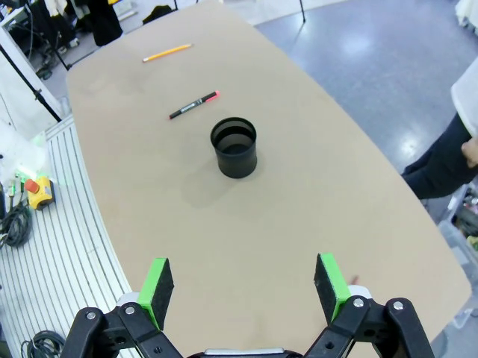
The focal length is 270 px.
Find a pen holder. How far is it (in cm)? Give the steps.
Location: (233, 136)
Endpoints: (232, 117), (234, 177)
Span in pixels = sqrt((234 - 232)^2 + (177 - 117)^2) = 60 px
True span ≈ 11.9 cm
Depth = focal length * true span / span in pixels = 270 * 11.9 / 60 = 53.5 cm
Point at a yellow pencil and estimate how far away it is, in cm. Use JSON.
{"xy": [184, 46], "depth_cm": 72.2}
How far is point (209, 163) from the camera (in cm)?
56.8
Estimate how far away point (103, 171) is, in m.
0.581
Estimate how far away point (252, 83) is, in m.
0.649
